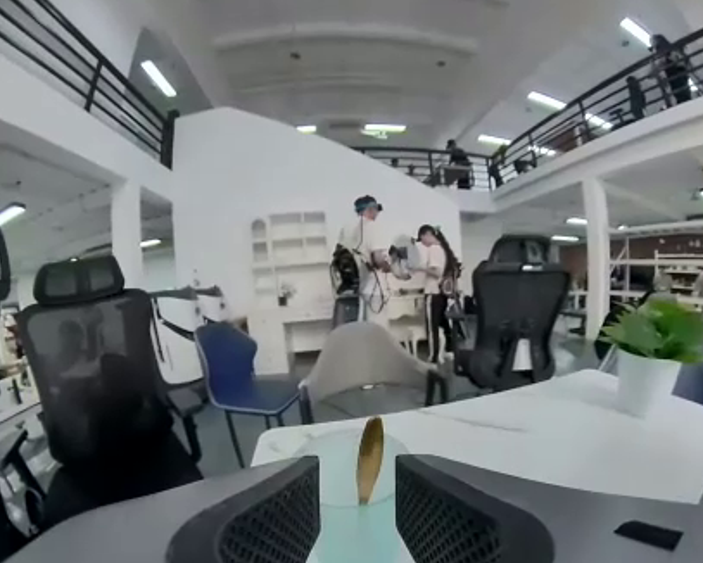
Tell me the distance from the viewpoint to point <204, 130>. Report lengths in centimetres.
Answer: About 319.2 cm.
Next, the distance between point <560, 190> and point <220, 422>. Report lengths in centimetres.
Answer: Roughly 557.1 cm in a straight line.
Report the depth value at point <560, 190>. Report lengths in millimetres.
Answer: Around 3636 mm.
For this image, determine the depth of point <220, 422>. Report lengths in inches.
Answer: Its depth is about 70.8 in.
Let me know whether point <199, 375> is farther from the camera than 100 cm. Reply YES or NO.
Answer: YES
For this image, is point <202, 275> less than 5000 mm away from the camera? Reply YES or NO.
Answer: YES
